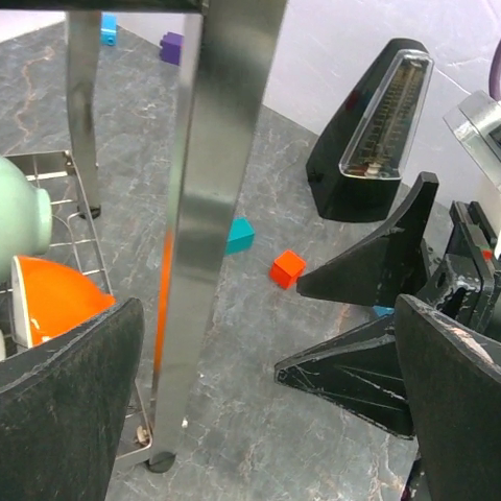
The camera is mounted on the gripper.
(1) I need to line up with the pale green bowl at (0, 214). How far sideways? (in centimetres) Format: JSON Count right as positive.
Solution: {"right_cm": -18.2}
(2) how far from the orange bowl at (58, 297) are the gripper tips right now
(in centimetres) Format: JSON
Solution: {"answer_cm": 16.0}
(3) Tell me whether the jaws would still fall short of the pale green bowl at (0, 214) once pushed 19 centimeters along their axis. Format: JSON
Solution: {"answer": false}
